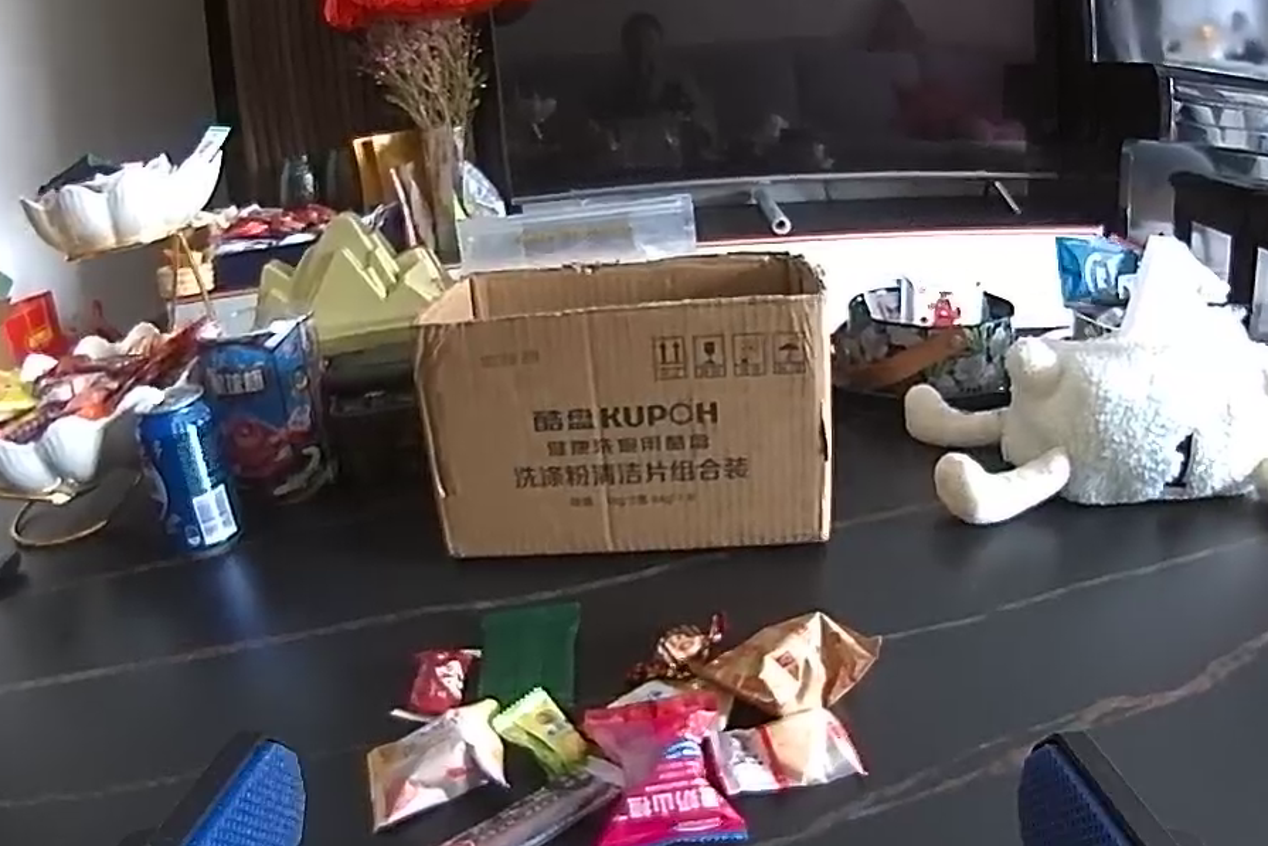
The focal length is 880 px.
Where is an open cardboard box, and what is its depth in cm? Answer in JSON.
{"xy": [635, 408], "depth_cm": 48.2}
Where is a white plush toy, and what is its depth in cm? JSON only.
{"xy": [1145, 423], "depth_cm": 50.2}
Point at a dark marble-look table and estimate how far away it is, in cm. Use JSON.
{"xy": [1145, 720], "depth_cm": 35.2}
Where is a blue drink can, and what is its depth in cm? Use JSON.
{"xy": [191, 476], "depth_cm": 54.4}
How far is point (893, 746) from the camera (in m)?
0.366
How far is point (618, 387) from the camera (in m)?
0.477
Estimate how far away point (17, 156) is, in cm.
220.4
